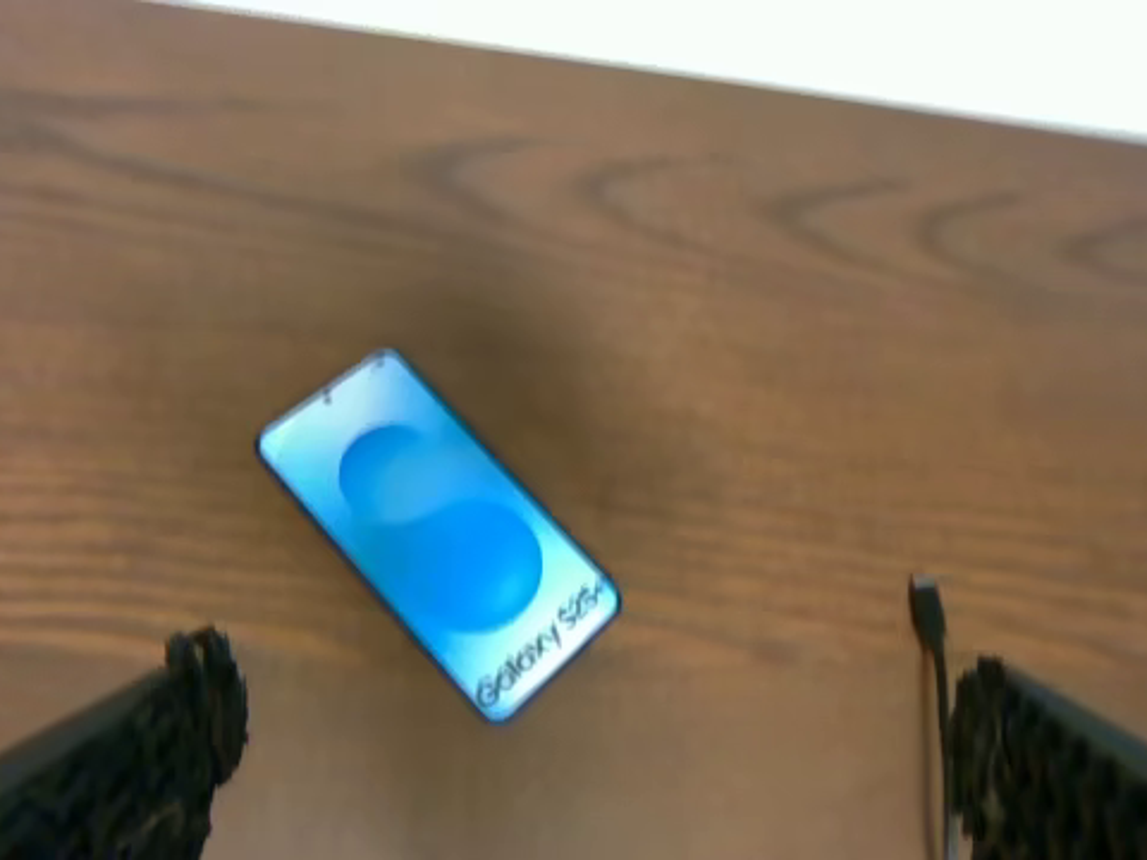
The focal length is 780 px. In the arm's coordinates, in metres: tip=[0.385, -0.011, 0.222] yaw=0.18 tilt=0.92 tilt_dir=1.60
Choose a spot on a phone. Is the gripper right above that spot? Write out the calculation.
Phone: at (503, 598)
Where the gripper would land: (473, 773)
Gap right in the picture ~ 0.007 m
Gap up in the picture ~ 0.066 m
Picture right, in the arm's axes = (cos(yaw), sin(yaw)) = (cos(0.18), sin(0.18)) = (0.984, 0.179)
Picture up, in the arm's axes = (-sin(yaw), cos(yaw)) = (-0.179, 0.984)
Move = gap right * picture right + gap up * picture up = 0.007 * (0.984, 0.179) + 0.066 * (-0.179, 0.984) = (-0.005, 0.066) m
Target = tip + move = (0.385, -0.011) + (-0.005, 0.066) = (0.380, 0.055) m
Distance to move = sqrt((-0.005)**2 + 0.066**2) = 0.066 m
Lined up (within 0.02 m)? 0.066 >= 0.02, so no
